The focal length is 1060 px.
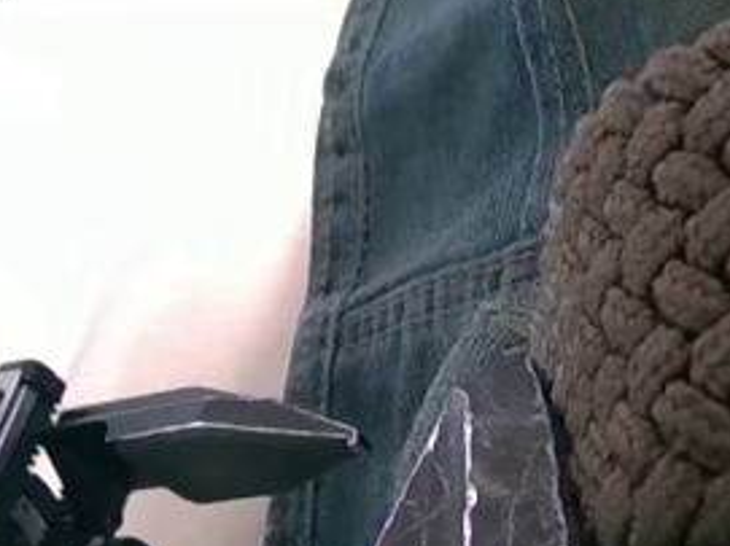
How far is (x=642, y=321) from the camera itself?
6.7 centimetres

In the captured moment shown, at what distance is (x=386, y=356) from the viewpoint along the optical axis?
22.2cm

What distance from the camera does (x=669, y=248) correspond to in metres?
0.068

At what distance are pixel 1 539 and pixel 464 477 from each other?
169 mm

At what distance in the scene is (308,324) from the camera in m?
0.248

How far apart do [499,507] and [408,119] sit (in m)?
0.182

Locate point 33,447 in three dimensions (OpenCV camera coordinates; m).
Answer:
(-0.067, 0.036, 0.227)

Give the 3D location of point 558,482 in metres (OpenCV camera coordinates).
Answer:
(0.013, 0.014, 0.070)

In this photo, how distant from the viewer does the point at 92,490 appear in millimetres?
236

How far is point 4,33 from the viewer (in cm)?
63.1

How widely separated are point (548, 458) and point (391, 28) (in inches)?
7.93

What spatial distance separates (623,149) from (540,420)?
2.0 cm

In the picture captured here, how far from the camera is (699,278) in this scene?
0.065 metres

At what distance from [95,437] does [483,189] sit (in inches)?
3.81

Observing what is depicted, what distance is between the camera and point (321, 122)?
27.1cm

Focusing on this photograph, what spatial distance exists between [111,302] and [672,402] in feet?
1.026

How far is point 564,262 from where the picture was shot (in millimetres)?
77

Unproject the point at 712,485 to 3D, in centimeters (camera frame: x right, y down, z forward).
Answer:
(2.1, 1.3, 6.1)
